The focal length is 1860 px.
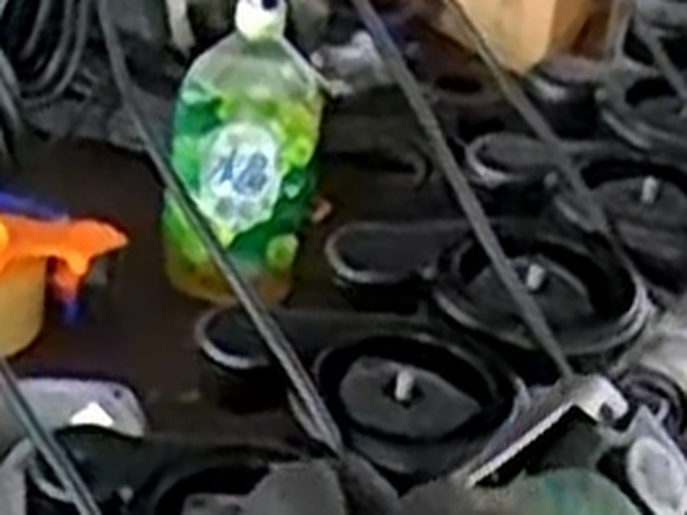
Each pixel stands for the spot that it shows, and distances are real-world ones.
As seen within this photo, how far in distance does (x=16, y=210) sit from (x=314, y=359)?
34.4cm

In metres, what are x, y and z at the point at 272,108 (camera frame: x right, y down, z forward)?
(-0.044, -0.093, 1.154)

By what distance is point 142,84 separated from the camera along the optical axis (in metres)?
1.38

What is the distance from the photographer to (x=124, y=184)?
1.35 metres

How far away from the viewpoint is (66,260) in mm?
1157

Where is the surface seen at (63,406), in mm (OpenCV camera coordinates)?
(-152, 81, 1002)

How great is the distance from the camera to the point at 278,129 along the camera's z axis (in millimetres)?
1160

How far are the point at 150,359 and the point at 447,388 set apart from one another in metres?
0.39

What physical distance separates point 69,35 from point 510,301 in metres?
0.27

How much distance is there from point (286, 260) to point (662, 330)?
778mm

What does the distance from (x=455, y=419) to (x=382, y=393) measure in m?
0.04

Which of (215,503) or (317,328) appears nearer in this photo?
(215,503)

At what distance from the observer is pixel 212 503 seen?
0.80 meters

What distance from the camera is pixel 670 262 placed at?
1036 millimetres

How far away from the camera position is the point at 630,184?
3.541 feet

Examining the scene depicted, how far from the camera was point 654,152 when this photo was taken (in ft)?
3.70

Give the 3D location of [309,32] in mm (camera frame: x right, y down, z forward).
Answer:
(-26, -173, 1426)

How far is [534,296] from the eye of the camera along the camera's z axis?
0.95m

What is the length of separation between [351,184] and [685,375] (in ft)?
2.97
